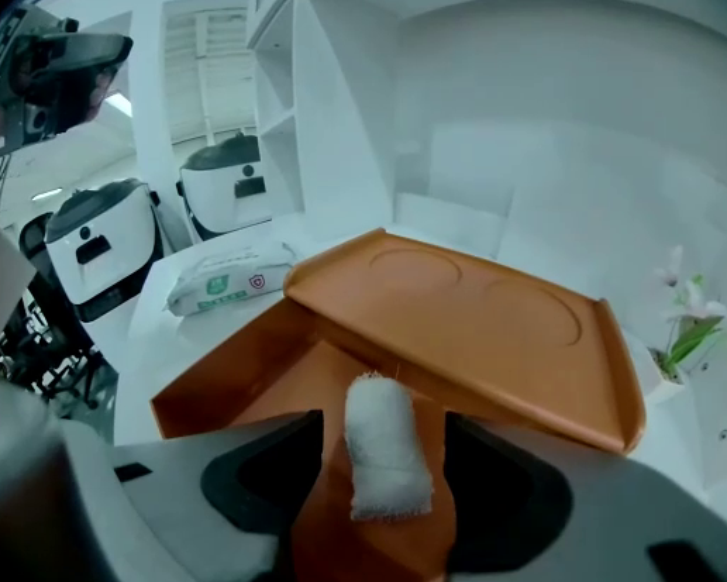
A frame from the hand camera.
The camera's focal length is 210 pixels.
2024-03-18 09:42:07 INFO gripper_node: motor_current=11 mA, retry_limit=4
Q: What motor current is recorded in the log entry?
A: 11 mA
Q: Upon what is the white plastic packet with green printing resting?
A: The white tabletop
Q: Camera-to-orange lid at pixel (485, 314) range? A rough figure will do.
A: approximately 5 inches
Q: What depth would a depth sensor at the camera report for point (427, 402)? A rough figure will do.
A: approximately 5 inches
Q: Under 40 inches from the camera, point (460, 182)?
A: yes
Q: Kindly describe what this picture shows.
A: A gripper's view of a white work surface shows a small white fabric-like roll between two dark fingertips, above an open orange box with its lid resting askew, with other items and white machines in the surroundings.
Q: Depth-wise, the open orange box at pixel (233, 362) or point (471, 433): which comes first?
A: point (471, 433)
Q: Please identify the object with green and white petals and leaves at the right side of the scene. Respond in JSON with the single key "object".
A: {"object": "potted flowering plant"}
